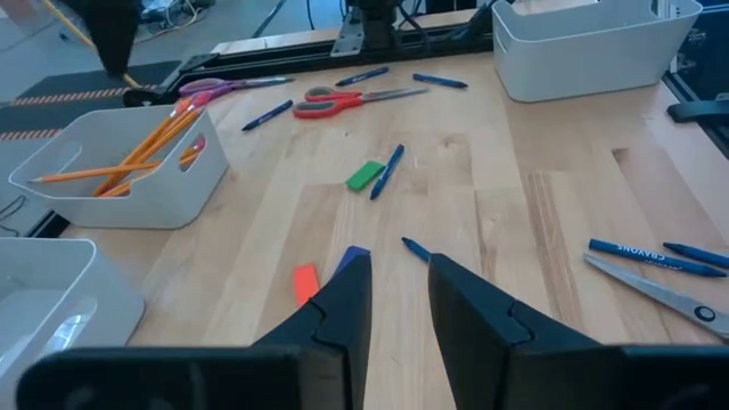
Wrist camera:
> How far from the camera would you say the red eraser at (304, 283) is, in cm? A rough figure will do. Just the number.
33
> What's the distance from my viewpoint to the dark blue pen at (390, 170), in cm? A rough figure will do. Just the number.
42
> Which is nearer in depth, the green eraser at (365, 174) or the spot at (289, 293)?
spot at (289, 293)
> What's the depth of the spot at (395, 134) in this frame, in cm? A rough figure will do. Just the number.
47
